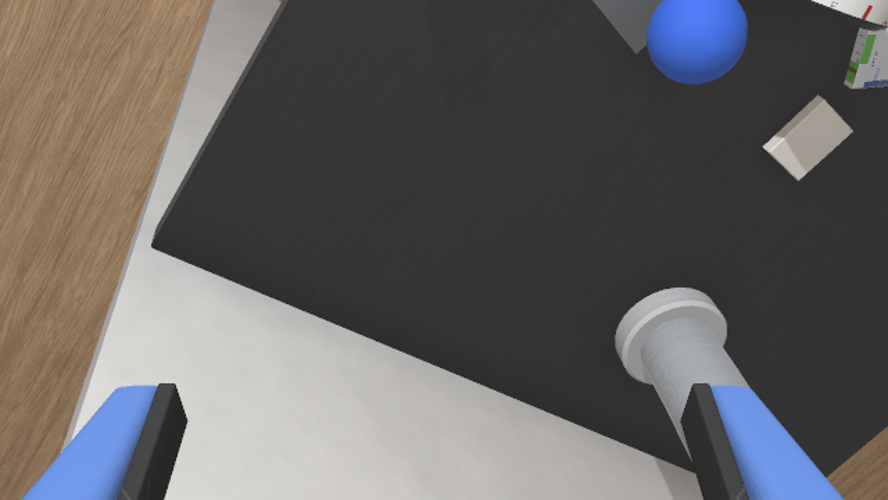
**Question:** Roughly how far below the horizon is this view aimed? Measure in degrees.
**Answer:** 56

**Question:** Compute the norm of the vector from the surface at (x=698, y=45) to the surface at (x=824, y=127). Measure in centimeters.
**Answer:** 16.3

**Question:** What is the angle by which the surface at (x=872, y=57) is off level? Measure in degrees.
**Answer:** 0

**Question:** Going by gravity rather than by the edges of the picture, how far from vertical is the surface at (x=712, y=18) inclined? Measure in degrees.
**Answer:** 53

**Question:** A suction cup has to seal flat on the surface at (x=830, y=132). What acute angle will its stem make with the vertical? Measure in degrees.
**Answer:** 0

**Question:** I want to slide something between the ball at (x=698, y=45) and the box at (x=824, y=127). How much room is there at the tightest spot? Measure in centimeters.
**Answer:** 9.8

